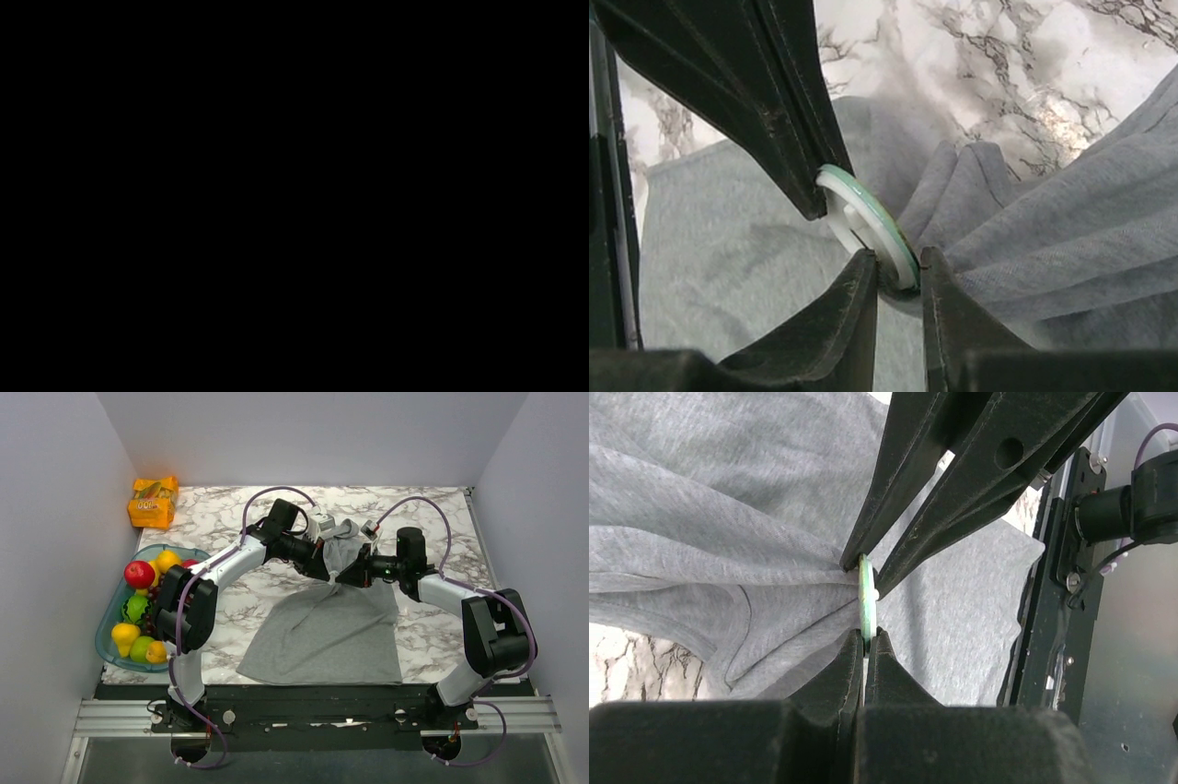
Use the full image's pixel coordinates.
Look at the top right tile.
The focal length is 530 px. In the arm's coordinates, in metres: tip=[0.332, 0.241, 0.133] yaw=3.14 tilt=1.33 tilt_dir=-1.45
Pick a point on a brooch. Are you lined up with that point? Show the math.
Brooch: pixel (863, 217)
Spot straight below the gripper: (899, 259)
Gap right in the picture ≈ 0.001 m
Gap up in the picture ≈ 0.006 m
Picture right, in the arm's axes = (cos(yaw), sin(yaw)) = (cos(3.14), sin(3.14)) = (-1.000, 0.002)
Picture up, in the arm's axes = (-sin(yaw), cos(yaw)) = (-0.002, -1.000)
Move = gap right × picture right + gap up × picture up = 0.001 × (-1.000, 0.002) + 0.006 × (-0.002, -1.000) = (-0.001, -0.006) m
New position = tip + move = (0.332, 0.241) + (-0.001, -0.006) = (0.331, 0.235) m
Distance to move = √((-0.001)² + (-0.006)²) = 0.006 m
Lined up (within 0.02 m)? 0.006 < 0.02, so yes
